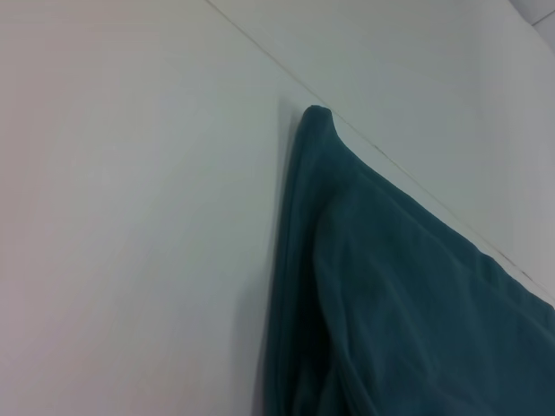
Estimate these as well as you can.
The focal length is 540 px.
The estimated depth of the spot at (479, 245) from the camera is 15 in.
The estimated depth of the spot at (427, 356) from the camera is 11 in.
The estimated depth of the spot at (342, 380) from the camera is 9 in.
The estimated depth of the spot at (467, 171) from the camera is 17 in.
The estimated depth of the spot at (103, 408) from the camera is 6 in.
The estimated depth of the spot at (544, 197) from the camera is 21 in.
